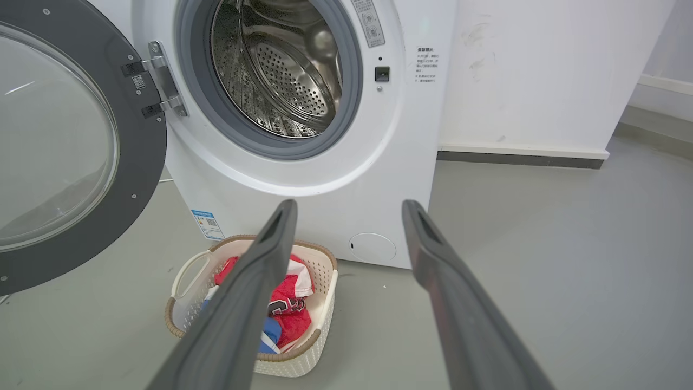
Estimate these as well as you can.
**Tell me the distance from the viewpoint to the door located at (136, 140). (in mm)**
471 millimeters

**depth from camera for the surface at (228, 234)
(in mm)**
746 millimeters

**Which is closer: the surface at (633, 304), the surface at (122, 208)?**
the surface at (122, 208)

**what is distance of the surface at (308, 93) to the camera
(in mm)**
852 millimeters

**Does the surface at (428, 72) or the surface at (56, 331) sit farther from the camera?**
the surface at (56, 331)

